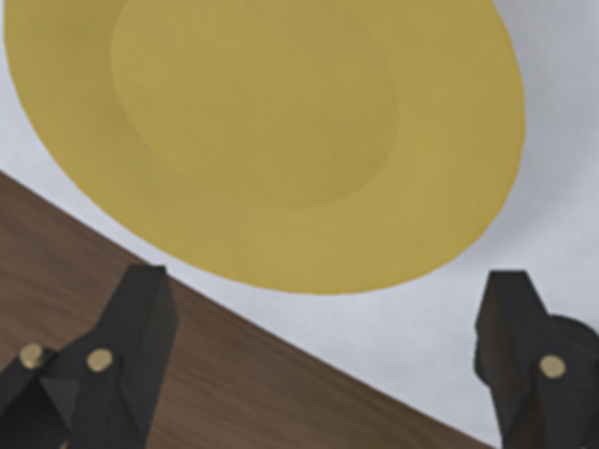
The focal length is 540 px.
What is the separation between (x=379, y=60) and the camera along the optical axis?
0.690 feet

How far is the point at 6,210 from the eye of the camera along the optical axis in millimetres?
660

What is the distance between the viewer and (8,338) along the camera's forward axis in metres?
0.591

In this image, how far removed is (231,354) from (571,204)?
1.924 ft

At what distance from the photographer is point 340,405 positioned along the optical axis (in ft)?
2.606

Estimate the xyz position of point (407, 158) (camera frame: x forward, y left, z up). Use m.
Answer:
(0.241, -0.049, 0.030)

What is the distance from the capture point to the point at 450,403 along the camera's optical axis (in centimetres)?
43.5

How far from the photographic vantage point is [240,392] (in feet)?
2.372

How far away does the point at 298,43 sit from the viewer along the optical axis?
8.47 inches

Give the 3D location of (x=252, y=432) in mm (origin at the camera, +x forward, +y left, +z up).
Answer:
(703, 67, -286)

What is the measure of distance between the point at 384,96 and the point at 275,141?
62mm

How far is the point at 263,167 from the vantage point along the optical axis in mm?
277
